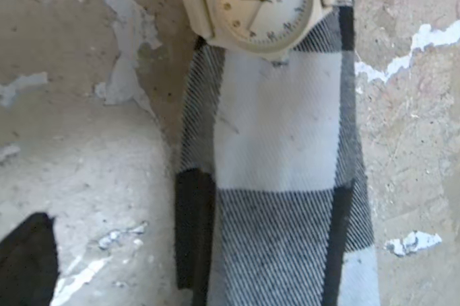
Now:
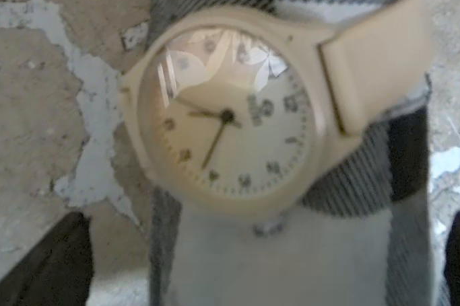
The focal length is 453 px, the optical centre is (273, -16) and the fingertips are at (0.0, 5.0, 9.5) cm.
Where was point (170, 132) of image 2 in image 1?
[227, 10]
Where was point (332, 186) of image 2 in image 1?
[315, 35]
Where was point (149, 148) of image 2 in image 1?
[212, 21]
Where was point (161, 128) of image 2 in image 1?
[222, 9]
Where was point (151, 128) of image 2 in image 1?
[216, 9]
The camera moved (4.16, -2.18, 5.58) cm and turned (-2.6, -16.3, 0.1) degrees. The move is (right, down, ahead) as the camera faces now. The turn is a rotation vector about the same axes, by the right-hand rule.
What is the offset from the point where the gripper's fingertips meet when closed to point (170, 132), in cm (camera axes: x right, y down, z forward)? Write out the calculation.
Same point in image 1: (227, 10)
Lens distortion: small
Without the rotation = (227, 10) rotated by (2.6, 16.3, -0.1) degrees = (357, -11)
Parallax in x = 357 − 170 = 187 px
Pixels from centre = 357 − 273 = 84 px
Depth = (focal length × move right − pixels from centre × move ahead) ÷ parallax = (453 × 4.16 − 84 × 5.58) ÷ 187 = (1884.48 − 468.72) ÷ 187 = 1415.76 ÷ 187 = 7.6 cm
Right of the camera ≈ -1.7 cm
Down from the camera ≈ 2.3 cm
From the fingertips = (right, down, depth) − fingertips = (-1.7, 2.3, 7.6) − (0.0, 5.0, 9.5) = (-1.7, -2.7, -1.9) cm
If I closed now, would that point be between the fingertips? no
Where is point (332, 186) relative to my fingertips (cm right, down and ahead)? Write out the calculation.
Same point in image 1: (315, 35)
Lens distortion: small
Without the rotation = (315, 35) rotated by (2.6, 16.3, -0.1) degrees = (452, 17)
Parallax in y = 17 − 186 = -169 px
Pixels from centre = 17 − (-16) = 33 px
Depth = (focal length × move down − pixels from centre × move ahead) ÷ parallax = (453 × (-2.18) − 33 × 5.58) ÷ (-169) = (-987.54 − 184.14) ÷ (-169) = -1171.68 ÷ (-169) = 6.9 cm
Right of the camera ≈ 0.9 cm
Down from the camera ≈ 2.9 cm
From the fingertips = (right, down, depth) − fingertips = (0.9, 2.9, 6.9) − (0.0, 5.0, 9.5) = (0.9, -2.1, -2.6) cm
If I closed now, would that point be between the fingertips? no
